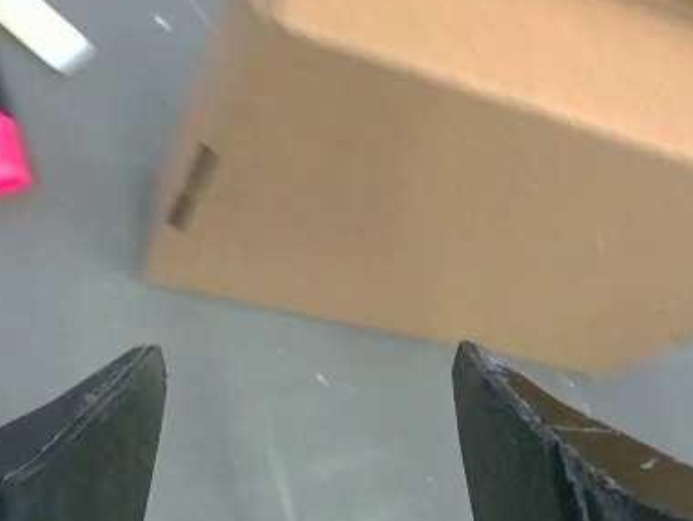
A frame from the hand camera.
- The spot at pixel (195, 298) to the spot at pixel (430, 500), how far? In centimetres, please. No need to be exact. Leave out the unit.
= 15
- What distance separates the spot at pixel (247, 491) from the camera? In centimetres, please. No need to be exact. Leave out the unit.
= 31
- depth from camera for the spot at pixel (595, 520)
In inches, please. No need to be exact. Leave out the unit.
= 3
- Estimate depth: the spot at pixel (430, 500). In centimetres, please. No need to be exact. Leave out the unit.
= 35
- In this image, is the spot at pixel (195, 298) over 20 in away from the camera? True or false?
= False.
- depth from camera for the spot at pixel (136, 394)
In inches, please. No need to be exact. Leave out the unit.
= 5
